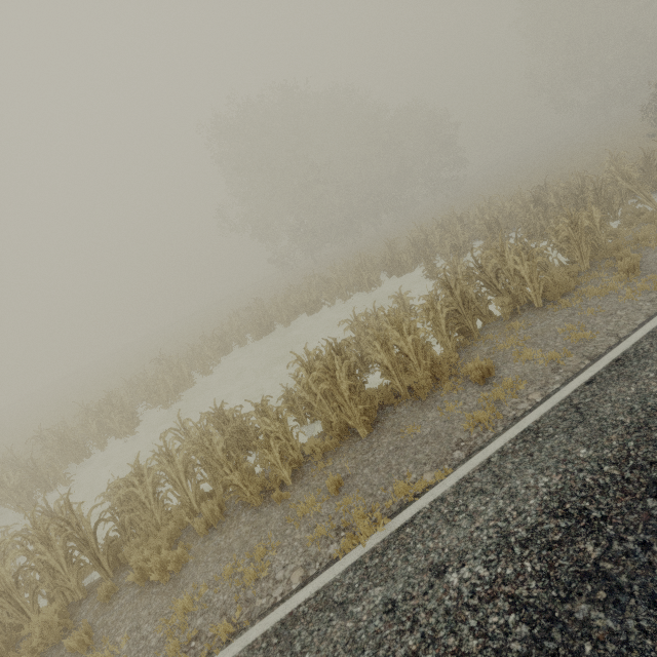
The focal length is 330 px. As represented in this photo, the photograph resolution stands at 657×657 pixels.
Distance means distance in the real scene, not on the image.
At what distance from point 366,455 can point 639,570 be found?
3.84 meters

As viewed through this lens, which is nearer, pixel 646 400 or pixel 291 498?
pixel 646 400

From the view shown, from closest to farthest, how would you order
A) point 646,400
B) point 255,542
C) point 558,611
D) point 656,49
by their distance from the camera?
point 558,611 < point 646,400 < point 255,542 < point 656,49

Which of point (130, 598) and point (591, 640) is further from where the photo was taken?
point (130, 598)

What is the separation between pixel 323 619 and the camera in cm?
374

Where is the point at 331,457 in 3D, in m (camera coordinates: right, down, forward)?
(0.05, 2.57, 6.56)

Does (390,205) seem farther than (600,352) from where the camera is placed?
Yes

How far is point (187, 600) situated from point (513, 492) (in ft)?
16.0

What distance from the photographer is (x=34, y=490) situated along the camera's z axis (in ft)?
39.8

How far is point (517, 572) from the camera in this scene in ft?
10.8

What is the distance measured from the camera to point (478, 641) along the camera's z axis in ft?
9.70

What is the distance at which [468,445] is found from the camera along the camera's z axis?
17.4ft

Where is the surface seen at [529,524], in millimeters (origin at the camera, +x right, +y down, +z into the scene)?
(2236, 2179, 3660)

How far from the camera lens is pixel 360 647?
3.32 meters

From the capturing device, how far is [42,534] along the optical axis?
6.03 metres

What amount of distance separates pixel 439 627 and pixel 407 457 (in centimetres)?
260

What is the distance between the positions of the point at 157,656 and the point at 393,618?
342cm

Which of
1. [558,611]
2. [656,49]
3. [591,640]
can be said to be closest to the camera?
[591,640]

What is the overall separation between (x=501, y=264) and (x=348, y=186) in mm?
28534

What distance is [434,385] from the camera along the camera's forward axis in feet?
23.7

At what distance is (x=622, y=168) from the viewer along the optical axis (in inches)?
471
